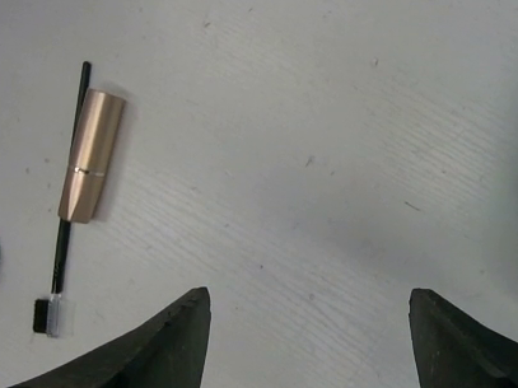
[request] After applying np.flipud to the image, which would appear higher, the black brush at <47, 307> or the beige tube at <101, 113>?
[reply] the black brush
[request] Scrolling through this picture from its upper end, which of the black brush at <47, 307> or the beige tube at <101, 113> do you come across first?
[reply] the beige tube
